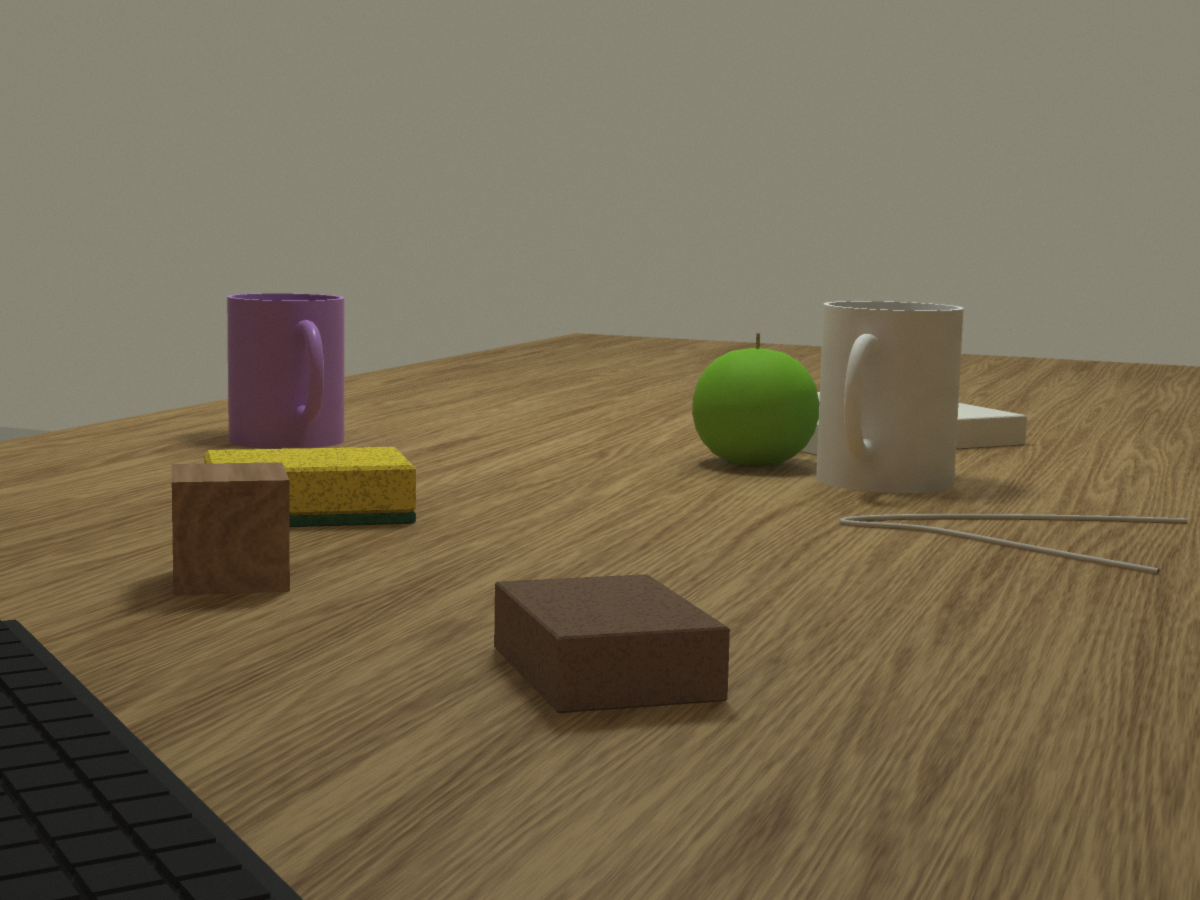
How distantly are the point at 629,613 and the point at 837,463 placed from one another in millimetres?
459

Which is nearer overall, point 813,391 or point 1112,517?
point 1112,517

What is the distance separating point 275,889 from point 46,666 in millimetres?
202

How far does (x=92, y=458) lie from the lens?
3.619 feet

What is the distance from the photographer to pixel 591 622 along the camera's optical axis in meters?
0.605

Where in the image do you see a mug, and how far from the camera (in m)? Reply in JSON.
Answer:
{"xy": [286, 370], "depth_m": 1.152}

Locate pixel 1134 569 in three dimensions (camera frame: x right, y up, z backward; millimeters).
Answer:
(258, -58, -836)

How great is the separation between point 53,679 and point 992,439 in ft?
2.708

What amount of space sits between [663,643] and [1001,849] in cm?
15.6

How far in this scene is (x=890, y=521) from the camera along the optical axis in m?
0.950

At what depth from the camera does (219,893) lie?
1.286ft

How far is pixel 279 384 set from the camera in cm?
115.3

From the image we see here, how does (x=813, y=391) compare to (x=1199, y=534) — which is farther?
(x=813, y=391)

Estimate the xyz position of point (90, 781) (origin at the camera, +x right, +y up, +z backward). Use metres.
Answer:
(-0.137, -0.089, -0.466)

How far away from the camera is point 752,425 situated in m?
1.091

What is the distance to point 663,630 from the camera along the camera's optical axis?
0.596m

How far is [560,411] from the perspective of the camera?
138.7cm

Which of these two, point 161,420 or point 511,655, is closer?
point 511,655
